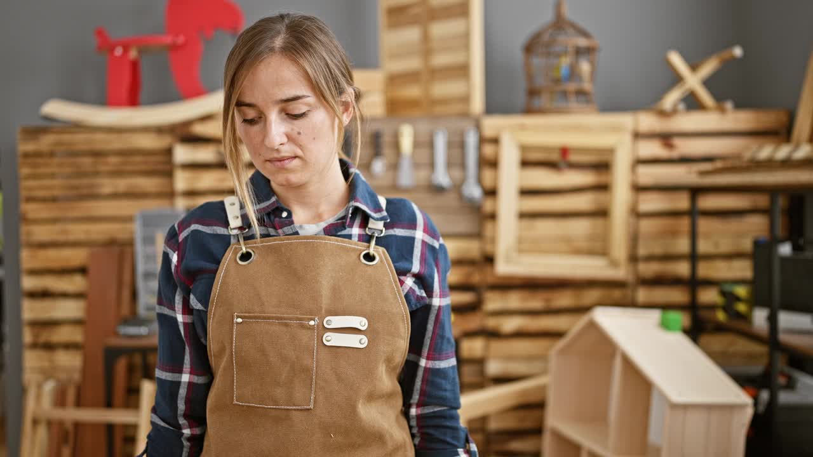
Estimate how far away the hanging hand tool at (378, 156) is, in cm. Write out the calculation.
Edge pixels: (377, 129), (377, 177)
Actual size parallel to the image plane ≈ 26.7 cm
Size in pixels = 177 - 129 = 48 px
Focal length ≈ 660 px
Depth = focal length × actual size / size in pixels = 660 × 26.7 / 48 = 367.1 cm
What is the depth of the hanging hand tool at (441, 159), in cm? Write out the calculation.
Edge pixels: (437, 129), (443, 190)
Actual size parallel to the image plane ≈ 34.6 cm
Size in pixels = √((443 - 437)² + (190 - 129)²) = 61 px
Depth = focal length × actual size / size in pixels = 660 × 34.6 / 61 = 374.4 cm
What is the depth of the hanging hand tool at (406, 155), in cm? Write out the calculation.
Edge pixels: (405, 123), (405, 188)
Actual size parallel to the image plane ≈ 36.9 cm
Size in pixels = 188 - 123 = 65 px
Depth = focal length × actual size / size in pixels = 660 × 36.9 / 65 = 374.7 cm
